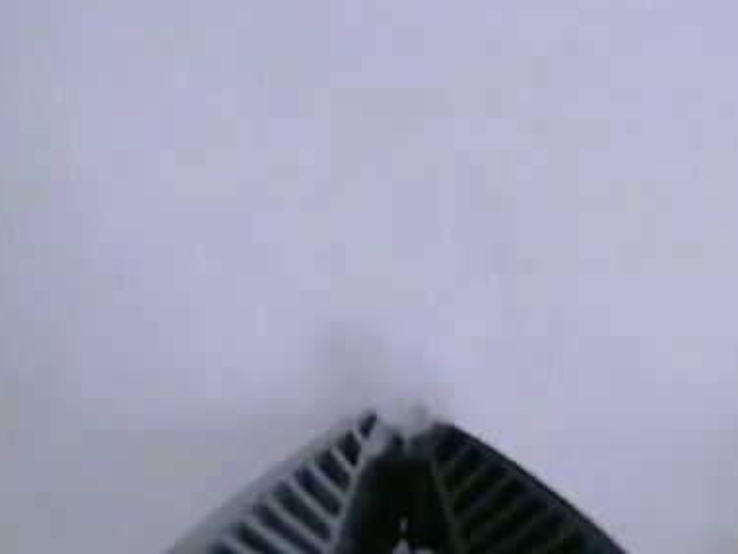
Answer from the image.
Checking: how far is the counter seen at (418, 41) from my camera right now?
approx. 14.7 cm

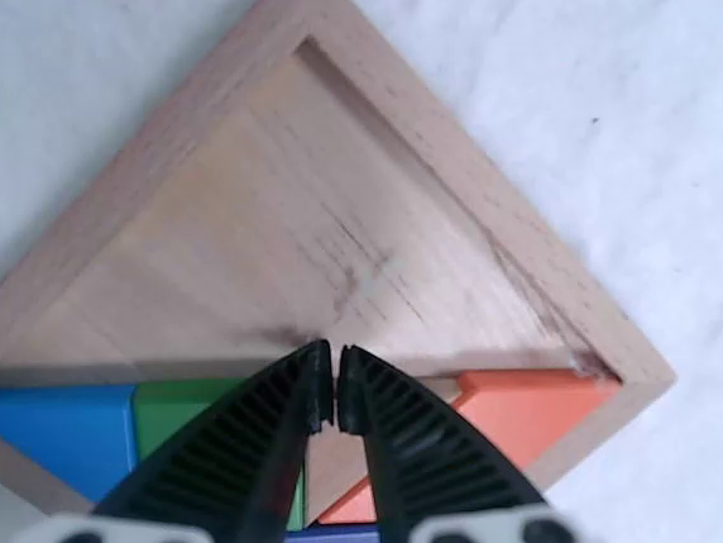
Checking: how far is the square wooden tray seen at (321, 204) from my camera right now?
approx. 11.2 cm

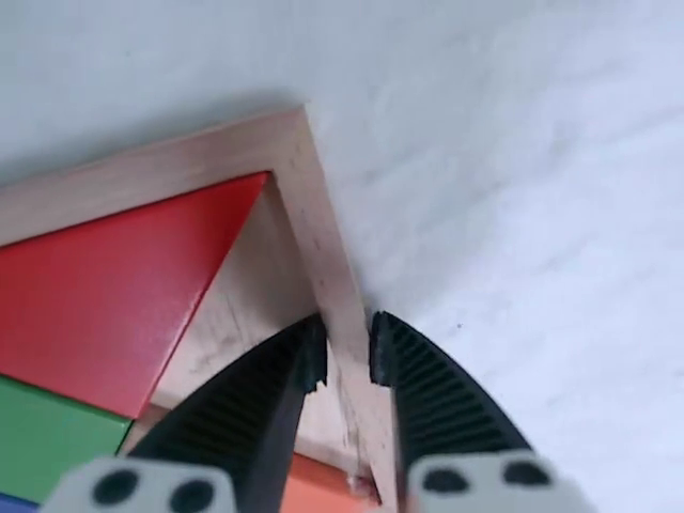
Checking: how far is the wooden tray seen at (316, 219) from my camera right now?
approx. 10.3 cm

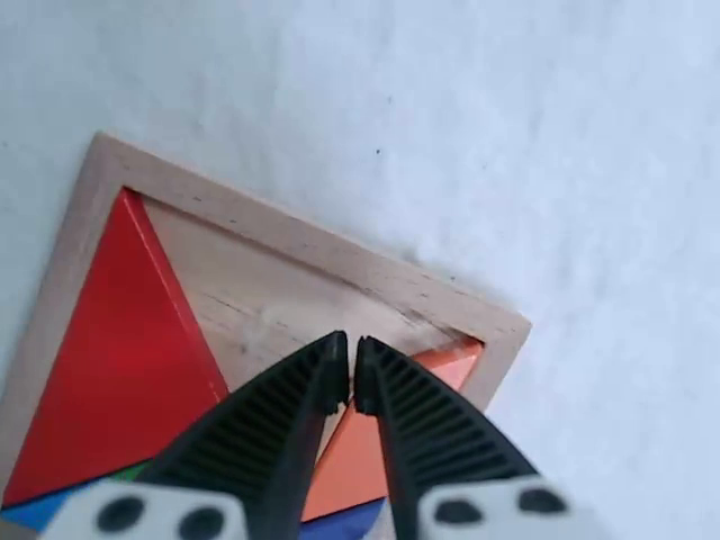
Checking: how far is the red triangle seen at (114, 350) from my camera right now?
approx. 13.7 cm

